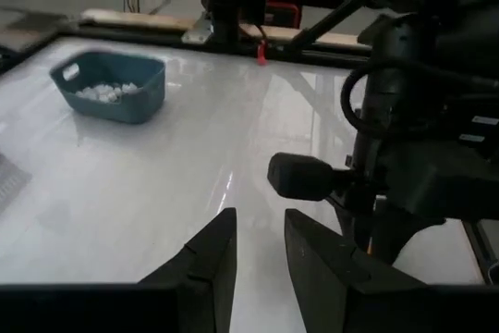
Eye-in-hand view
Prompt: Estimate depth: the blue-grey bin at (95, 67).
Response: 48.0cm

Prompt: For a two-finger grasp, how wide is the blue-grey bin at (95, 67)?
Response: 15.9cm

